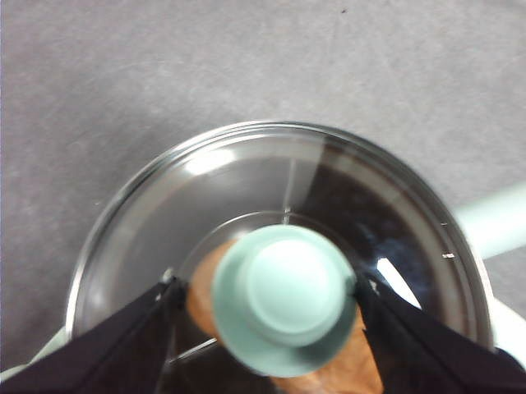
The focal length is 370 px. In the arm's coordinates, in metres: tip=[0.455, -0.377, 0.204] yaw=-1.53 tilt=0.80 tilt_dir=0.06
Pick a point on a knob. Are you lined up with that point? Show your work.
Knob: at (283, 287)
Going straight down, the gripper lands at: (272, 287)
Offset right in the picture ~ 0.004 m
Offset up in the picture ~ -0.004 m
Picture right, in the arm's axes = (cos(yaw), sin(yaw)) = (cos(-1.53), sin(-1.53)) = (0.041, -0.999)
Picture up, in the arm's axes = (-sin(yaw), cos(yaw)) = (0.999, 0.041)
Move = offset right * picture right + offset up * picture up = 0.004 * (0.041, -0.999) + (-0.004) * (0.999, 0.041) = (-0.004, -0.004) m
Goal = tip + move = (0.455, -0.377) + (-0.004, -0.004) = (0.451, -0.381) m
Distance to move = sqrt((-0.004)**2 + (-0.004)**2) = 0.006 m
Lined up (within 0.02 m)? 0.006 < 0.02, so yes
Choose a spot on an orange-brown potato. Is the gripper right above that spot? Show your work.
Orange-brown potato: at (201, 283)
Going straight down, the gripper lands at: (272, 287)
Offset right in the picture ~ -0.033 m
Offset up in the picture ~ 0.010 m
Picture right, in the arm's axes = (cos(yaw), sin(yaw)) = (cos(-1.53), sin(-1.53)) = (0.041, -0.999)
Picture up, in the arm's axes = (-sin(yaw), cos(yaw)) = (0.999, 0.041)
Move = offset right * picture right + offset up * picture up = -0.033 * (0.041, -0.999) + 0.010 * (0.999, 0.041) = (0.009, 0.033) m
Goal = tip + move = (0.455, -0.377) + (0.009, 0.033) = (0.464, -0.344) m
Distance to move = sqrt(0.009**2 + 0.033**2) = 0.034 m
Lined up (within 0.02 m)? 0.034 >= 0.02, so no
